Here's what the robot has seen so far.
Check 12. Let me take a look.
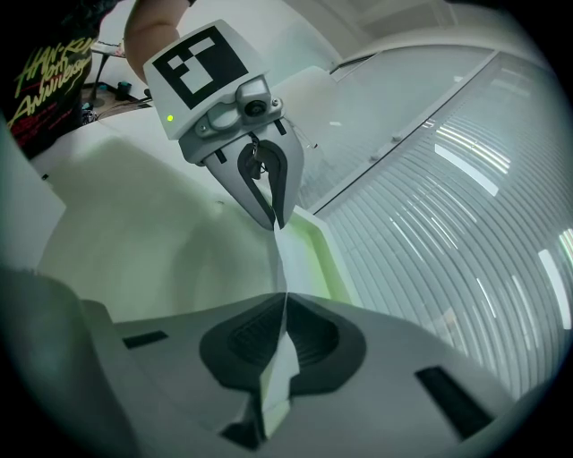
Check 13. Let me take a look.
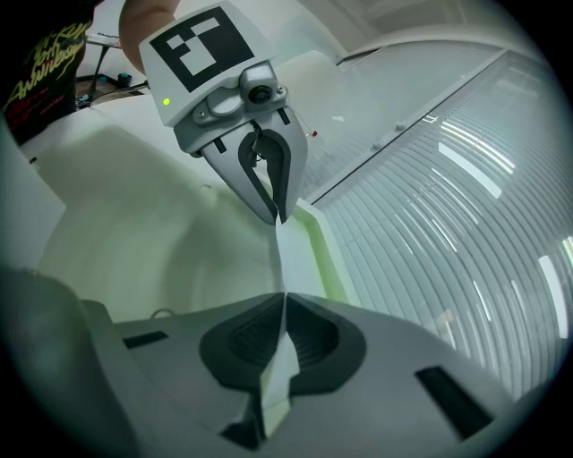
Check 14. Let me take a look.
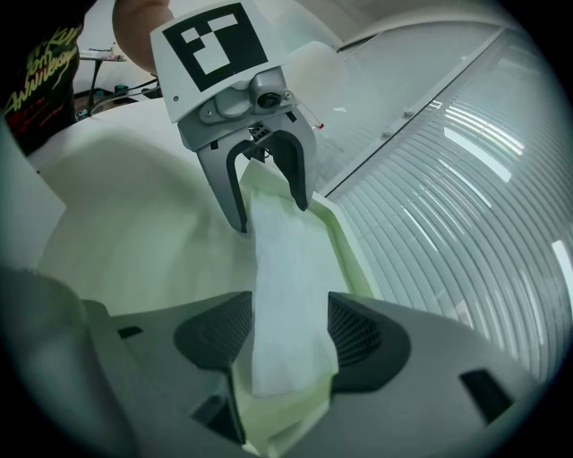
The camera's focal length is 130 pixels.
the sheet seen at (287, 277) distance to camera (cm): 16.4
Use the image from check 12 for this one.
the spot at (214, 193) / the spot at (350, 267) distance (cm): 32.8
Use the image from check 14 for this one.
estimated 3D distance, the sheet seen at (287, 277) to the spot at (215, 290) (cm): 8.5
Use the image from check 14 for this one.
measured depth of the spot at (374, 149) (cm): 27.6
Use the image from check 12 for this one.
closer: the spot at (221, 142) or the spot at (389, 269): spot at (221, 142)
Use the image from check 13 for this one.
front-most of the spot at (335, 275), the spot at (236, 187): spot at (236, 187)
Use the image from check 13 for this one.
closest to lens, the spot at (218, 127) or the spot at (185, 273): spot at (218, 127)
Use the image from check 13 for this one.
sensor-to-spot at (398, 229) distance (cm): 21.8
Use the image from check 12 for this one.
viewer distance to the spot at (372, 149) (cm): 33.3
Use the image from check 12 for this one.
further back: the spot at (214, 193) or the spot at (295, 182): spot at (214, 193)
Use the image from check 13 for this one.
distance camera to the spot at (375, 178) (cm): 28.4
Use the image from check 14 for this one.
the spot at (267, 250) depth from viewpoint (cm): 17.4
